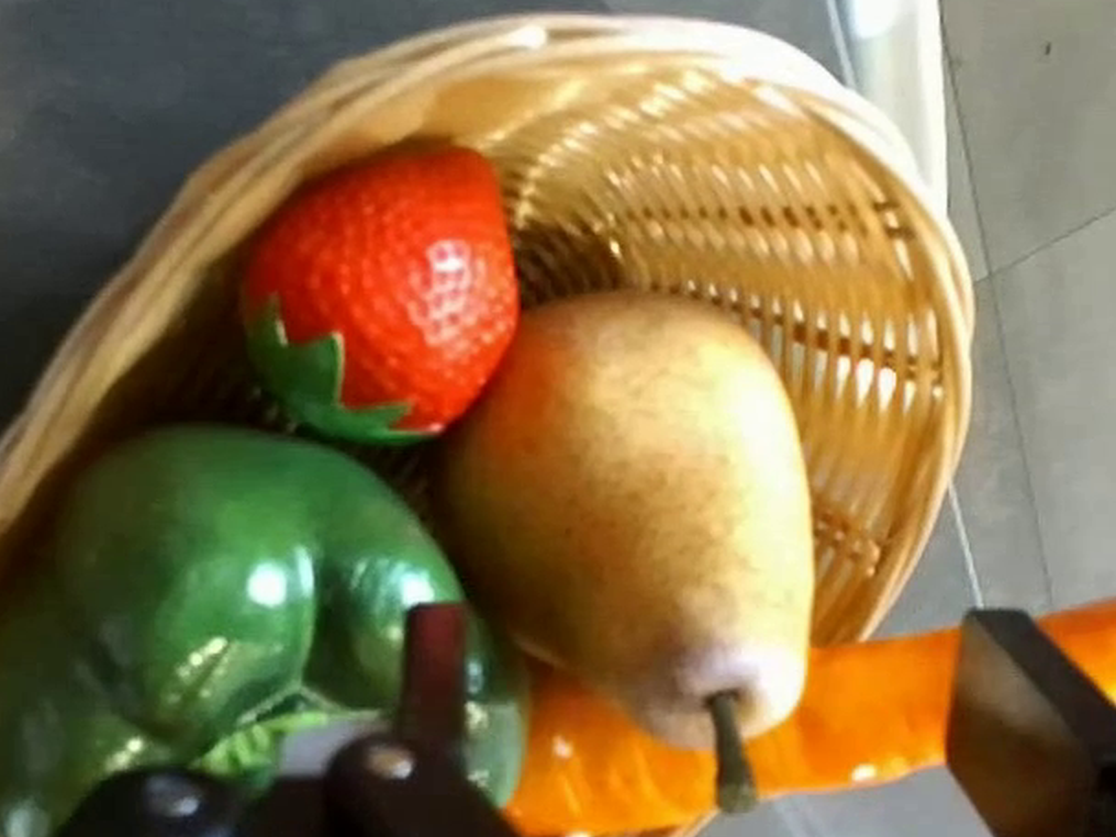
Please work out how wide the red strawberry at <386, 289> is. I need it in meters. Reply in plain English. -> Something like 0.041 m.
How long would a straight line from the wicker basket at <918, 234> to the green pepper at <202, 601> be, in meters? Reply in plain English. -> It comes to 0.118 m.
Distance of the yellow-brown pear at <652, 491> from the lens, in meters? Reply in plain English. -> 0.198 m.
